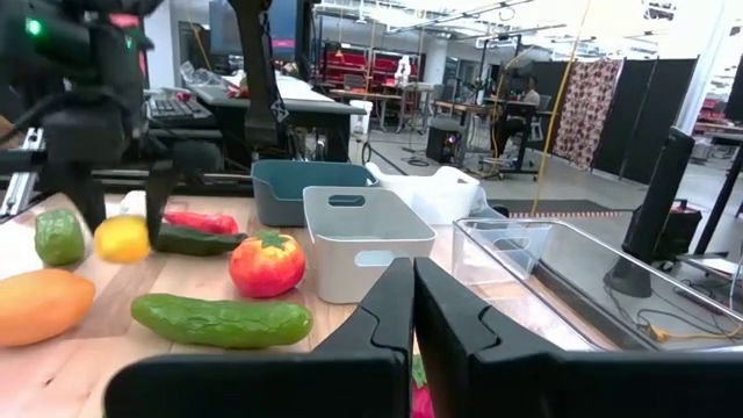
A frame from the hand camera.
> Which is the farther of the yellow lemon and the white basket at (x=350, y=245) from the gripper's fingertips?
The yellow lemon
> Direction check: does moving the red tomato at (x=267, y=260) to the yellow lemon mean going left or right in the image?
Left
> Would the fingertips move past the red tomato at (x=267, y=260) with the gripper advancing 0.4 metres? Return a boolean.
True
